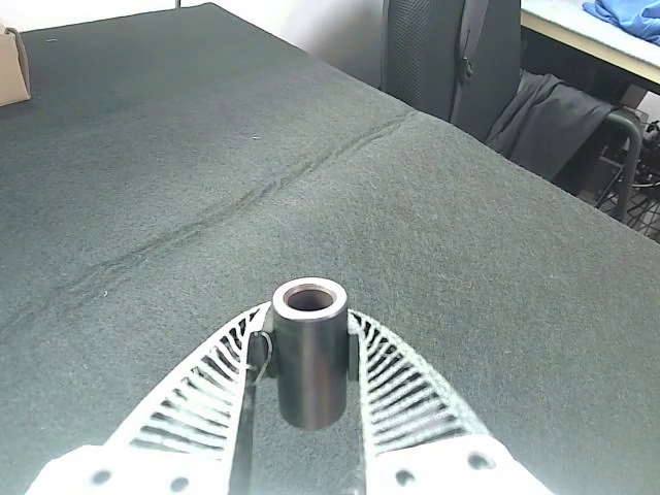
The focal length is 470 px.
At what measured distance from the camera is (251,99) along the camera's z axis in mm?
431

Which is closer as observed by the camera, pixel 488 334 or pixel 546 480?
pixel 546 480

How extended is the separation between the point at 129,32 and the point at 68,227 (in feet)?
0.994

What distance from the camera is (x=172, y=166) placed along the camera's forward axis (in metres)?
0.337

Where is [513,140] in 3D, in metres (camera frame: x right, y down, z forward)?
(0.417, -0.223, 1.050)

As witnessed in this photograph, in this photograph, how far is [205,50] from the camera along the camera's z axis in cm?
49.0

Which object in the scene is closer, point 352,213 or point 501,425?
point 501,425

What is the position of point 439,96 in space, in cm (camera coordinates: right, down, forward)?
(18.4, -23.4, 76.1)

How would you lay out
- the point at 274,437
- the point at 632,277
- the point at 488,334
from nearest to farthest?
1. the point at 274,437
2. the point at 488,334
3. the point at 632,277

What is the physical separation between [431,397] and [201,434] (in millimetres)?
45

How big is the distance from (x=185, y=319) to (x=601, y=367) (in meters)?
0.245

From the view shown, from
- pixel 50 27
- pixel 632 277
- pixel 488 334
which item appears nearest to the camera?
pixel 488 334

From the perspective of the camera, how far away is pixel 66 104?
1.209 ft

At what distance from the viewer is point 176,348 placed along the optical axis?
23.3 cm

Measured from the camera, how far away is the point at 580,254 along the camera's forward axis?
0.357 meters

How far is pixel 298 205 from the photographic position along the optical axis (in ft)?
1.102

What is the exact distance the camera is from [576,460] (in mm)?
234

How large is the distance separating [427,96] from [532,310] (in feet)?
1.670

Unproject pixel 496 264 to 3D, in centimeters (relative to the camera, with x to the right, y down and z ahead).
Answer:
(12.0, 1.7, 32.9)

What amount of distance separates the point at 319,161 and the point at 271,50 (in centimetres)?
20.9

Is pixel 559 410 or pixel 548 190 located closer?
pixel 559 410

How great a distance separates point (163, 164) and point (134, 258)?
0.306 ft

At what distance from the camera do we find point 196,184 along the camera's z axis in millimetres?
328
